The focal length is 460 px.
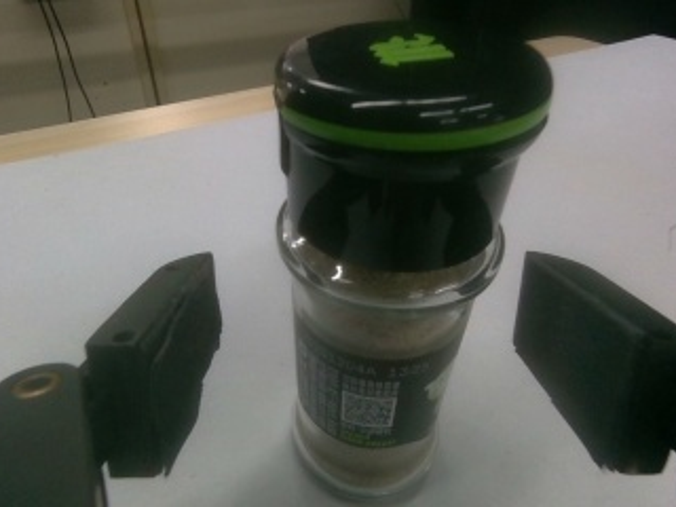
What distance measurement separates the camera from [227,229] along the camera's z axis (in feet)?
0.710

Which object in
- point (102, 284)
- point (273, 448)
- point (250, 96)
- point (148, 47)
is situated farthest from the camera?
point (148, 47)

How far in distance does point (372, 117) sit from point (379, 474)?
0.093 m

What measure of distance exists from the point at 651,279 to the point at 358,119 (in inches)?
7.63

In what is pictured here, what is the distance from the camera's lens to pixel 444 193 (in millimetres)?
63

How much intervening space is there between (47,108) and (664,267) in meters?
1.374

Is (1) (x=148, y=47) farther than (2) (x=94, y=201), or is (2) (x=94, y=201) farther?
(1) (x=148, y=47)

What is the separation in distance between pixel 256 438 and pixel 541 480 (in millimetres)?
82

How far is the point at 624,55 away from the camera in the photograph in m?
0.455

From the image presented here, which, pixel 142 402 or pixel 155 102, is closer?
pixel 142 402

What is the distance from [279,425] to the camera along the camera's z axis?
0.140 metres

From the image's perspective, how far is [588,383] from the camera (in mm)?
76

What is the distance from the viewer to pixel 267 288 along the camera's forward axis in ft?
0.611

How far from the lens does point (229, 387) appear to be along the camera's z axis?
0.150 metres

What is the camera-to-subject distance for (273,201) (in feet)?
0.773

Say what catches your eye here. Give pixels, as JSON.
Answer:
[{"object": "glass spice jar", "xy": [391, 317]}]

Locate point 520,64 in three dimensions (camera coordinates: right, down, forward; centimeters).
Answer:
(2.6, -2.7, 6.5)

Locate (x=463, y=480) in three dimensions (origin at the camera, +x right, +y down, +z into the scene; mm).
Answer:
(35, 64, 129)
